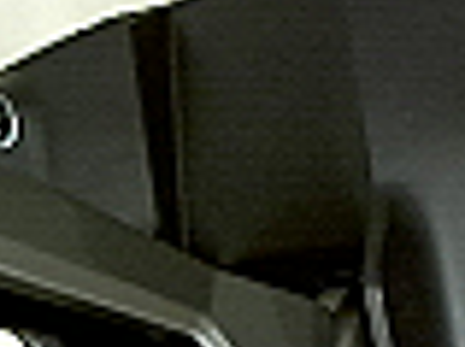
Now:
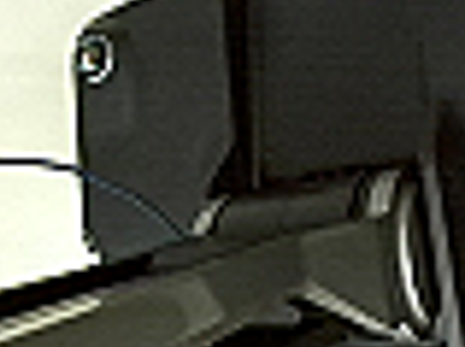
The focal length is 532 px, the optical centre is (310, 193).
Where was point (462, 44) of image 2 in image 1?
[412, 132]
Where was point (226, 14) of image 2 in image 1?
[141, 74]
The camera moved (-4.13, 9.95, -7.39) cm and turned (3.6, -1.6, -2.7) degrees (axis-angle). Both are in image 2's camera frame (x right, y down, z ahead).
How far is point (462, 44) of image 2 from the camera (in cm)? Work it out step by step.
Same point in image 1: (412, 132)
Lens distortion: small
With the camera's turn undone = (412, 132) rotated by (-3.6, 1.6, 2.7) degrees = (429, 171)
Shift in y = 171 - 44 = 127 px
Pixels from centre = 171 - 193 = -22 px
Depth = (focal length · move down - pixels from centre · move ahead) / shift = (532 · 9.95 - (-22) · (-7.39)) / 127 = (5293.4 - 162.58) / 127 = 5130.82 / 127 = 40.4 cm
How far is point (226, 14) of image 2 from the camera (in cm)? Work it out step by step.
Same point in image 1: (141, 74)
Lens distortion: small
With the camera's turn undone = (141, 74) rotated by (-3.6, 1.6, 2.7) degrees = (164, 102)
Shift in y = 102 - 14 = 88 px
Pixels from centre = 102 - 193 = -91 px
Depth = (focal length · move down - pixels from centre · move ahead) / shift = (532 · 9.95 - (-91) · (-7.39)) / 88 = (5293.4 - 672.49) / 88 = 4620.91 / 88 = 52.5 cm
